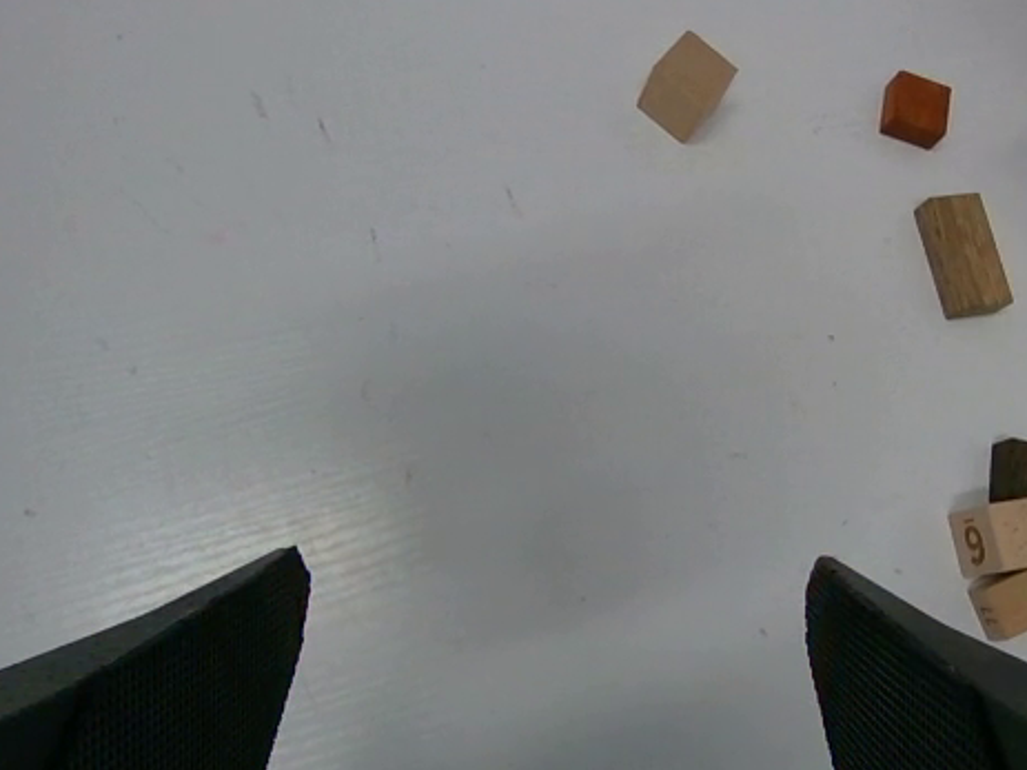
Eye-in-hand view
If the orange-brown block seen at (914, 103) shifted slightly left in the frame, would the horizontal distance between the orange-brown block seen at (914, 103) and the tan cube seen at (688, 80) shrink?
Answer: Yes
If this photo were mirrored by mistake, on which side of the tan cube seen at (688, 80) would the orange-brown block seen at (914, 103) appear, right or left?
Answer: Left
